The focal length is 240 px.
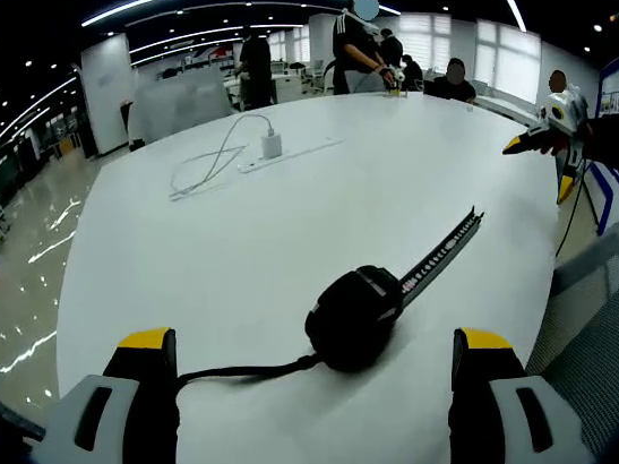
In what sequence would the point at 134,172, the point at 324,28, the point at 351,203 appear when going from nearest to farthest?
the point at 351,203
the point at 134,172
the point at 324,28

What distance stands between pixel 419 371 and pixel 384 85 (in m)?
1.68

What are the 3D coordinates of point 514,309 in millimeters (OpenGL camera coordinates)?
(259, -104, -212)

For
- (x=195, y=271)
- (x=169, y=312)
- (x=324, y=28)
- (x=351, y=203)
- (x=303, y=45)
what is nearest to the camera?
(x=169, y=312)

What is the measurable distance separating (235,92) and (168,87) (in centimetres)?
246.4

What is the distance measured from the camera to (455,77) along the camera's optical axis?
1341mm

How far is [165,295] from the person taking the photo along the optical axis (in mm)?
265

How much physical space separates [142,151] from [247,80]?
90.66 inches

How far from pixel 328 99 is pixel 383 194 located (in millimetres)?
963

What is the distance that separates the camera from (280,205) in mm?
400

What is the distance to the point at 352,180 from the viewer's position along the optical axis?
45.3 cm

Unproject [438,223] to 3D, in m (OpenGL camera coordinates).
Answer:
(0.205, 0.012, -0.345)

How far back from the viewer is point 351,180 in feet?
1.49

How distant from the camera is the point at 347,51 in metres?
1.22

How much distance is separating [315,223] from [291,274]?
0.328 feet

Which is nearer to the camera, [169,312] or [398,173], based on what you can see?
[169,312]

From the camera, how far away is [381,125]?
0.74 meters

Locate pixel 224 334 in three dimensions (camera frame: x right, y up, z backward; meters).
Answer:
(-0.091, -0.109, -0.230)

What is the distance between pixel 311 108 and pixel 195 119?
0.54 meters

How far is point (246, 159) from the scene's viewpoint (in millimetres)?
557

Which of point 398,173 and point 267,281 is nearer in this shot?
point 267,281

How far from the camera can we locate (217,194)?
44.1 cm
